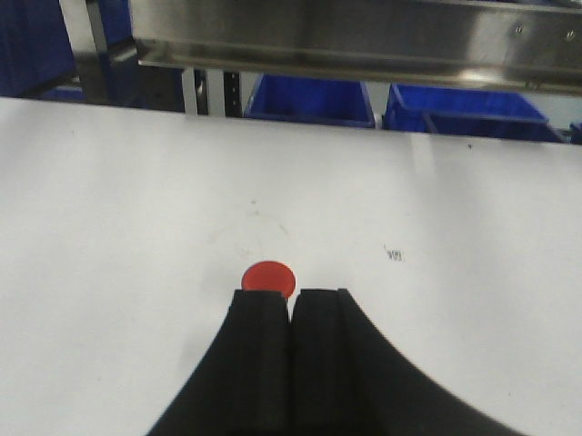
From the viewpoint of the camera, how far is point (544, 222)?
1.599ft

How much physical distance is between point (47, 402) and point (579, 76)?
2.054 feet

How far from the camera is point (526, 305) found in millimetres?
408

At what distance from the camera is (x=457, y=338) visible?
381 mm

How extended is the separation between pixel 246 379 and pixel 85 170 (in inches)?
18.95

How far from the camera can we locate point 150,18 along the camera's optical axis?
51.2cm

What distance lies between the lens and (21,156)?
0.513 metres

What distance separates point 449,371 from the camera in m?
0.359

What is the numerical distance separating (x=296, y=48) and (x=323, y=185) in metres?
0.165

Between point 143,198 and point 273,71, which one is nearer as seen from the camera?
point 143,198

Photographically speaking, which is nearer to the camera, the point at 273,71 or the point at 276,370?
the point at 276,370

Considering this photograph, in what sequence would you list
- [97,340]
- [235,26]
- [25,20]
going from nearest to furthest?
[97,340] < [235,26] < [25,20]

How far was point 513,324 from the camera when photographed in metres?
0.393

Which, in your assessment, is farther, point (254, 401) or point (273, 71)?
point (273, 71)

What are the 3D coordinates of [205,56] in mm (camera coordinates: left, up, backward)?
(104, 181, -552)

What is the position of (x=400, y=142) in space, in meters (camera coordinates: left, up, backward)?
(-0.142, 0.081, -0.577)

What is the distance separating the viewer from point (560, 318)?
0.401 m

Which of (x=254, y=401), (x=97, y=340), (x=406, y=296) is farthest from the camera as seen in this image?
(x=406, y=296)

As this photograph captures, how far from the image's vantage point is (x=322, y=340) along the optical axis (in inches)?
3.62

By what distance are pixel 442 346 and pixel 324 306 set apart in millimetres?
310

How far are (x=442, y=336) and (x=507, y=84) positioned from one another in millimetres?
326

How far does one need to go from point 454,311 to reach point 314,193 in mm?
186

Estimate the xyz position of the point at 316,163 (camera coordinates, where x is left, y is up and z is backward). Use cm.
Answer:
(-3.1, 4.9, -53.5)
